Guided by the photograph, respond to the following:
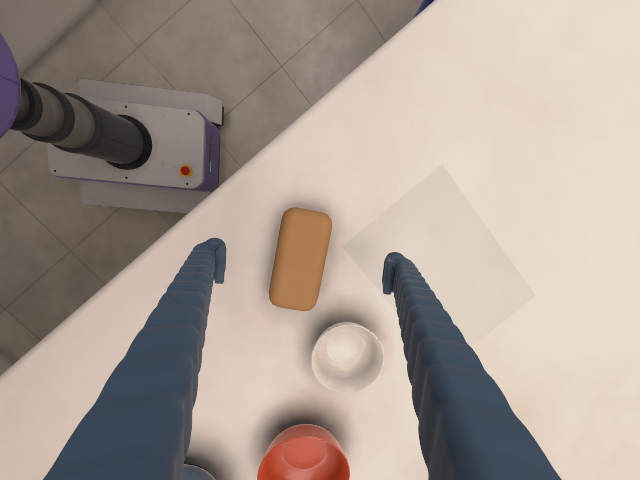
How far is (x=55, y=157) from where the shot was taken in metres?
0.898

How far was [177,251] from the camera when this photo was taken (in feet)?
1.190

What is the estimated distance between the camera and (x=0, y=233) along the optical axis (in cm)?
114.5

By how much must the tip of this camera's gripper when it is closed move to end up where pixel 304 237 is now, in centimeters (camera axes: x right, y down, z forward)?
(-0.4, -3.3, 3.0)

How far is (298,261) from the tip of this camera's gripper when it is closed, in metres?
0.036

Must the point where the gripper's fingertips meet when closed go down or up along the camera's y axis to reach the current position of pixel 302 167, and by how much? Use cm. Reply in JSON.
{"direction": "up", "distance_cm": 13.7}

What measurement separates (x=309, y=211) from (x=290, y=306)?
0.138 m

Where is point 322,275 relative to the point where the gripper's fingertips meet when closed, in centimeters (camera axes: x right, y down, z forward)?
(2.1, 2.3, 5.7)

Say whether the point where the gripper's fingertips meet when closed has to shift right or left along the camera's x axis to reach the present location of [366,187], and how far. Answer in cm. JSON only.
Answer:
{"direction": "right", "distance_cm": 8.8}

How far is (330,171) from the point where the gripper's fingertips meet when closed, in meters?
0.148

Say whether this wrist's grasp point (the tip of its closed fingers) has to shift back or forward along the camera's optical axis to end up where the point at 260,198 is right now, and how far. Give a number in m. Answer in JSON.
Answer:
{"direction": "forward", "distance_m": 0.058}

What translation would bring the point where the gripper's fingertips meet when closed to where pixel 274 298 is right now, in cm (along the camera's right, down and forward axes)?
(-4.8, 5.4, 4.1)

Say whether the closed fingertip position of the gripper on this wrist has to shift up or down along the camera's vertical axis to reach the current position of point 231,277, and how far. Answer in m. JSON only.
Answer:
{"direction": "down", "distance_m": 0.029}

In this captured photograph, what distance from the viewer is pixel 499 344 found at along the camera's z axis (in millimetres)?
415

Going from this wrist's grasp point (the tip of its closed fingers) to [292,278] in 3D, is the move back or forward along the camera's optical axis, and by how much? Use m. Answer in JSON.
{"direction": "forward", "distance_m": 0.036}

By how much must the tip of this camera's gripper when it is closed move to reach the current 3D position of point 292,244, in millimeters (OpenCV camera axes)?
(-21, -23, 30)

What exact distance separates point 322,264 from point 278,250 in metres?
0.065

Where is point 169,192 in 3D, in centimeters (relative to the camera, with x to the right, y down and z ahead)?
(-64.9, -20.5, 104.0)

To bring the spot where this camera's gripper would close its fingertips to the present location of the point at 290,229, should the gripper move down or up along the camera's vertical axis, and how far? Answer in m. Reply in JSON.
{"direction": "up", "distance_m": 0.044}

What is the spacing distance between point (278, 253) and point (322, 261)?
6.3cm
